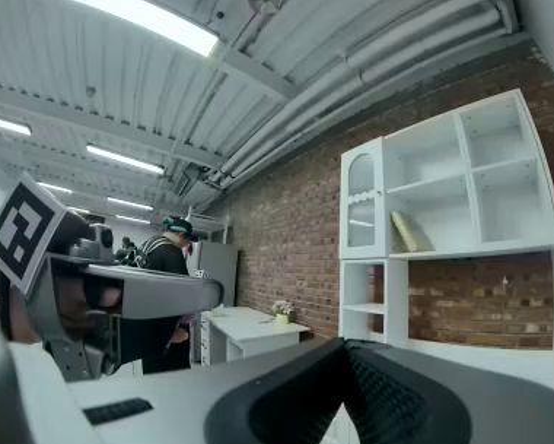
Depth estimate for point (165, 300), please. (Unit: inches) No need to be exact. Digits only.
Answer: 6
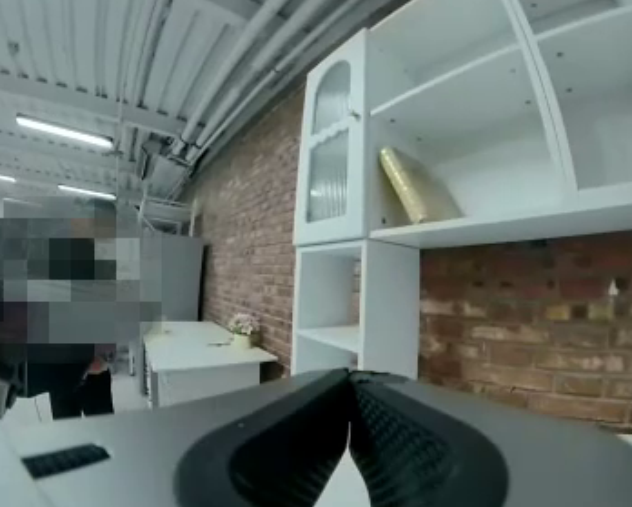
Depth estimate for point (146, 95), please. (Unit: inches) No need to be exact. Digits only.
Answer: 98
